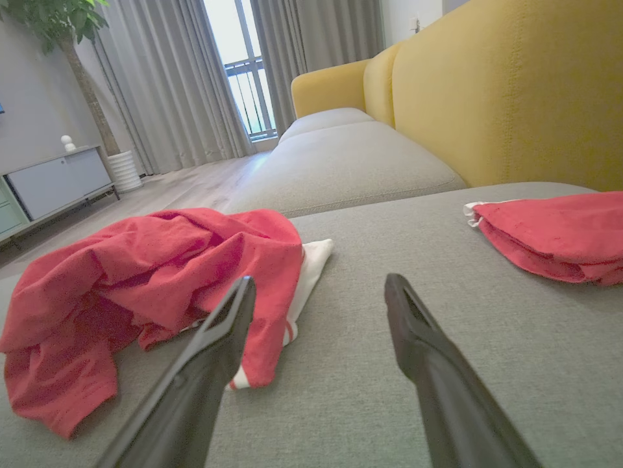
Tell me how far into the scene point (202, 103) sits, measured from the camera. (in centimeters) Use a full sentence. Point (202, 103) sits 370.7 centimeters from the camera.
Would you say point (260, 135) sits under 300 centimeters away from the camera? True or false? false
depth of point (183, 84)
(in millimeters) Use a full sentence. Seen from the camera, point (183, 84) lies at a depth of 3623 millimeters.
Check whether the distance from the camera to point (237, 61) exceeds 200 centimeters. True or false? true
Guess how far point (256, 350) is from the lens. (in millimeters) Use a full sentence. The range from the camera to point (256, 350) is 205 millimeters.
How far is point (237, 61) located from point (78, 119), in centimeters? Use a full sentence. The estimated distance from point (78, 119) to point (237, 61) is 170.8 centimeters.
